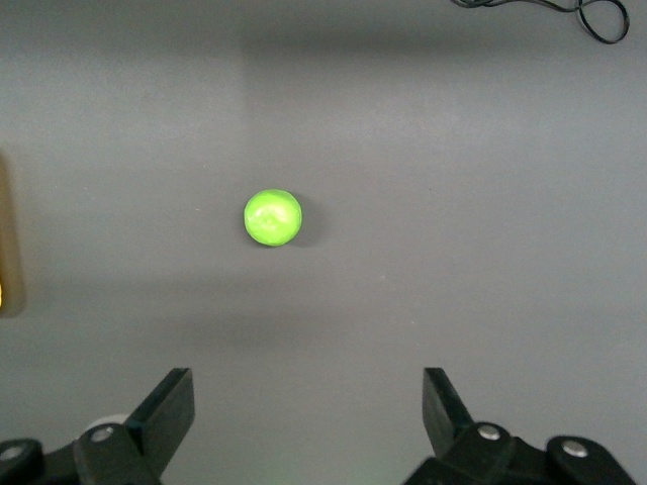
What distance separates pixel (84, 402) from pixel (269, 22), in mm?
Estimated: 651 mm.
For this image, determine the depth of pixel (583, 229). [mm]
The camera is 575 mm from pixel (583, 229).
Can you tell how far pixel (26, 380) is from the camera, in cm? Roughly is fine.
Pixel (26, 380) sits about 63 cm away.
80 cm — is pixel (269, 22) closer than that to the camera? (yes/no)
Yes
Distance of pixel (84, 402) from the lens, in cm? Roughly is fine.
It's about 63 cm away.
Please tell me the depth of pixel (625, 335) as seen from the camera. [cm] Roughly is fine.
Pixel (625, 335) sits about 61 cm away.
